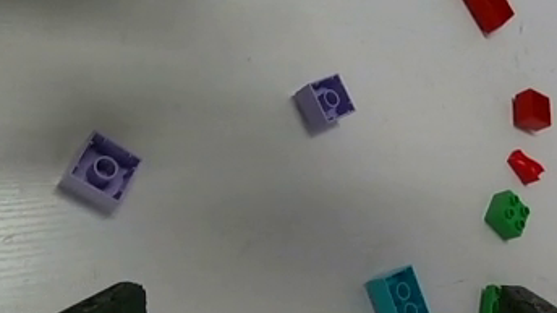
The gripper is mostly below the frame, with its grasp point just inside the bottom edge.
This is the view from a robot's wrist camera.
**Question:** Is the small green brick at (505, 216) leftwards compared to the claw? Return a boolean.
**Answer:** false

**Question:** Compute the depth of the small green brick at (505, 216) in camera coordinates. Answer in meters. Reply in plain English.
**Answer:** Maybe 0.570m.

